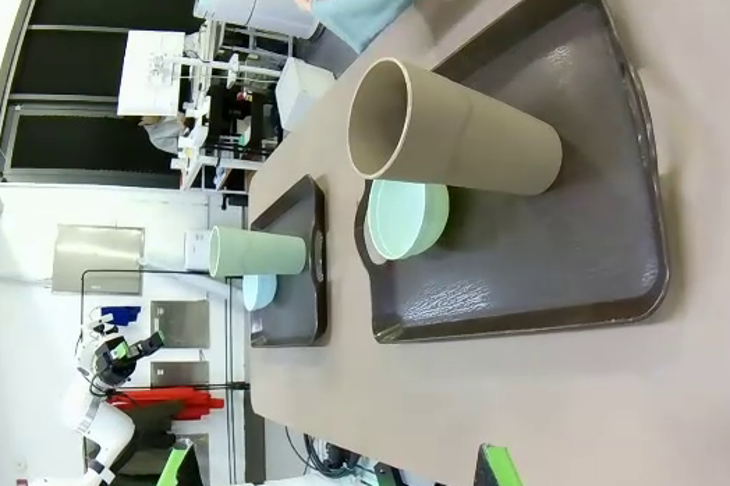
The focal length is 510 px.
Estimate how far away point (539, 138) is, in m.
0.350
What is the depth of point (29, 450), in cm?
337.1
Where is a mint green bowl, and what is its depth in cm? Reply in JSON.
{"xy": [406, 217], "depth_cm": 50.5}
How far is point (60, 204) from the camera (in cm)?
350.6
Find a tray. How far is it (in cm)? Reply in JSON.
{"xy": [570, 256], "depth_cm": 36.7}
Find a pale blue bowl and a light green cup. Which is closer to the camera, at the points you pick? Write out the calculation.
Pale blue bowl: pixel (258, 287), depth ≈ 95.0 cm
Light green cup: pixel (238, 252), depth ≈ 80.8 cm
Depths: 80.8 < 95.0
Closer to the camera: light green cup
